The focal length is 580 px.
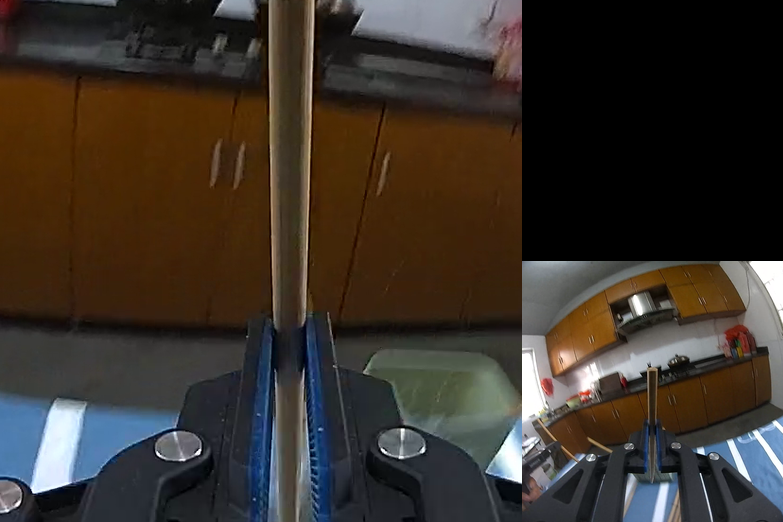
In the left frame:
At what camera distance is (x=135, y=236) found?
4.813ft

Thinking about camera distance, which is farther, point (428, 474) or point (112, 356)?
point (112, 356)

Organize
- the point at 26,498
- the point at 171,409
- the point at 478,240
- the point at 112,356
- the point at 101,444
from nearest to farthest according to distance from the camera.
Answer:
the point at 26,498 < the point at 101,444 < the point at 171,409 < the point at 112,356 < the point at 478,240

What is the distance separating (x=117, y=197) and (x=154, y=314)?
35.5cm

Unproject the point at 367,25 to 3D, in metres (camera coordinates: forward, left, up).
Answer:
(1.858, -0.363, 0.802)

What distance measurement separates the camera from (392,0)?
1829 mm

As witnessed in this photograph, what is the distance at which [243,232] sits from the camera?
1.513 meters

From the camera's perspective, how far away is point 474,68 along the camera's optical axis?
1.976m

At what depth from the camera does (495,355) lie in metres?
1.754

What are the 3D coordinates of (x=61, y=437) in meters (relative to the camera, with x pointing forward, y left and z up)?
(0.440, 0.161, -0.146)

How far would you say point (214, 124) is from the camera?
4.480ft

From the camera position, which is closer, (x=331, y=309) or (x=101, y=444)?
(x=101, y=444)

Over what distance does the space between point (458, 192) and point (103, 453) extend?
1.366 metres

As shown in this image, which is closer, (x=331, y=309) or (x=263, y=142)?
(x=263, y=142)

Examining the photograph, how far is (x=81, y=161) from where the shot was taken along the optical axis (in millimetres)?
1350

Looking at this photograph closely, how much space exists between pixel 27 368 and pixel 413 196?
3.695 ft

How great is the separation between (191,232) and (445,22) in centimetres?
120.8

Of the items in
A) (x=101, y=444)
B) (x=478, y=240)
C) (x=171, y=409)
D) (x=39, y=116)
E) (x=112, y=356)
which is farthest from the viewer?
(x=478, y=240)

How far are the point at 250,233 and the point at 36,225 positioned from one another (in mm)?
554

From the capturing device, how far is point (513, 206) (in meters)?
1.629

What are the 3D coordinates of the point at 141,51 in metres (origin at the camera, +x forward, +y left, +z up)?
(1.392, 0.309, 0.524)

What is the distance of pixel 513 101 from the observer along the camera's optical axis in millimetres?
1641

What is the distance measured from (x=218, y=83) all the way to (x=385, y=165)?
491mm
